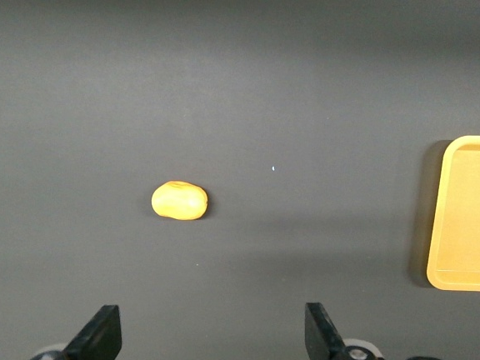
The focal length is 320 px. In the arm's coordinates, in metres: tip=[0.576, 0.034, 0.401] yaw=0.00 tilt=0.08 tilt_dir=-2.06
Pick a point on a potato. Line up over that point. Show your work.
Potato: pixel (178, 200)
Where the gripper would land: (237, 202)
Error right in the picture ~ -0.091 m
Error up in the picture ~ 0.014 m
Picture right, in the arm's axes = (cos(yaw), sin(yaw)) = (cos(0.00), sin(0.00)) = (1.000, 0.000)
Picture up, in the arm's axes = (-sin(yaw), cos(yaw)) = (0.000, 1.000)
Move = error right * picture right + error up * picture up = -0.091 * (1.000, 0.000) + 0.014 * (0.000, 1.000) = (-0.091, 0.014) m
New position = tip + move = (0.576, 0.034) + (-0.091, 0.014) = (0.485, 0.048) m
Length of the move = sqrt((-0.091)**2 + 0.014**2) = 0.092 m
Lined up already (within 0.02 m)? 0.092 >= 0.02, so no
